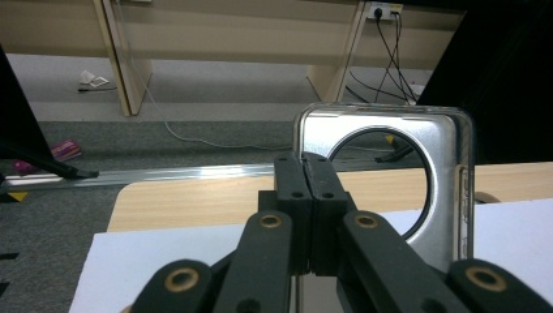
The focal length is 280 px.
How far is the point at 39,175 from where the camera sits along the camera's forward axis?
3.796ft

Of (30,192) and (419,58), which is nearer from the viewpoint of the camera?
(30,192)

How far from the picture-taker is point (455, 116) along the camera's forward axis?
128mm

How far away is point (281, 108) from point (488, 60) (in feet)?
3.468

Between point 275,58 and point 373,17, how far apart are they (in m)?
0.528

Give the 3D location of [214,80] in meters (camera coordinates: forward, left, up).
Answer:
(1.968, 0.427, 0.535)

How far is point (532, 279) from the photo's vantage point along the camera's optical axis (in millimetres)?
326

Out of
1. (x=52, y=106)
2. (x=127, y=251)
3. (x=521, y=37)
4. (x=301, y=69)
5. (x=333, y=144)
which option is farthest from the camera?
(x=301, y=69)

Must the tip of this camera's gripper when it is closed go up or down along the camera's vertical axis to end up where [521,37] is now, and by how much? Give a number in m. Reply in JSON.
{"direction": "up", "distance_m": 0.461}

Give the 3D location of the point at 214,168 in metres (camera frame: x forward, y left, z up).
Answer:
(1.308, 0.283, -0.054)

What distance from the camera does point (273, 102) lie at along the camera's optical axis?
1835 mm

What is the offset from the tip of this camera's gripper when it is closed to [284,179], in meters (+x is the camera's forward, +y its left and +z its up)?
(-0.023, 0.007, 0.000)

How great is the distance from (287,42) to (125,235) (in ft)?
4.473

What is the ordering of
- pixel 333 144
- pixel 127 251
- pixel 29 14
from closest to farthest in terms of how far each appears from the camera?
pixel 333 144 < pixel 127 251 < pixel 29 14

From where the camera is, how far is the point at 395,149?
5.172 ft

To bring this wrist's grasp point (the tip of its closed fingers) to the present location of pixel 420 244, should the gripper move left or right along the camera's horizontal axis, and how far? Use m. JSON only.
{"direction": "right", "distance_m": 0.057}

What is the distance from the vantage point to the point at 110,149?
135.2cm

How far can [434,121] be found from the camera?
13.0 centimetres

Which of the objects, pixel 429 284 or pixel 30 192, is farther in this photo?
pixel 30 192

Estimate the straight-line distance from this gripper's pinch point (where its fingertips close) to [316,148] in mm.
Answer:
22

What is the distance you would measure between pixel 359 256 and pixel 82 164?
149.7 cm

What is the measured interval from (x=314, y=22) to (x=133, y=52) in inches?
35.92

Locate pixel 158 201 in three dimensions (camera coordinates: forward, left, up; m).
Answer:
(0.382, 0.159, -0.060)

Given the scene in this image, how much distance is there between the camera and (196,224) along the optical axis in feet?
1.176

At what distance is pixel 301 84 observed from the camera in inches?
81.41

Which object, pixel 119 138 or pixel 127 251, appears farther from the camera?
pixel 119 138

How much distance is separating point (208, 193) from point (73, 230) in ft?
3.047
